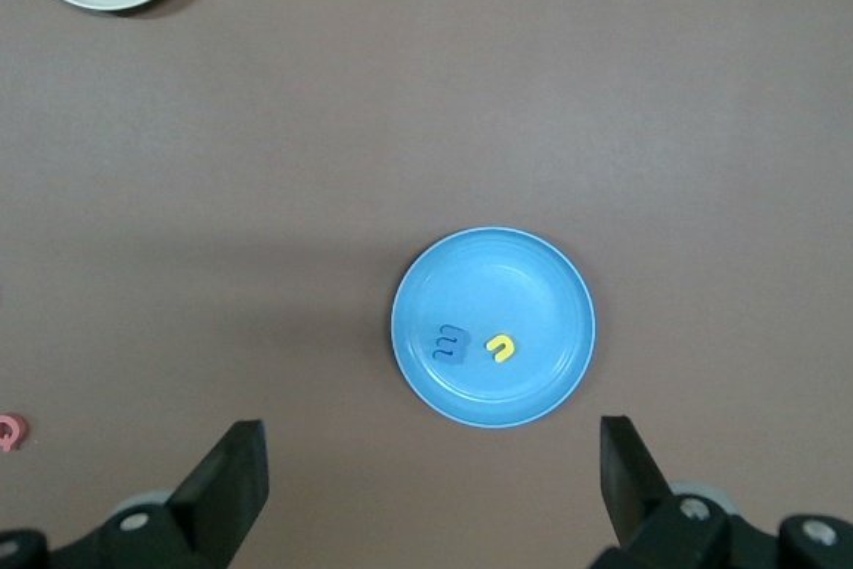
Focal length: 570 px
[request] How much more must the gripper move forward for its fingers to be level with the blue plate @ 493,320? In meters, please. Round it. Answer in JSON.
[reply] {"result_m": 0.39}
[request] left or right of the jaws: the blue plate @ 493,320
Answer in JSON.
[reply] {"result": "right"}
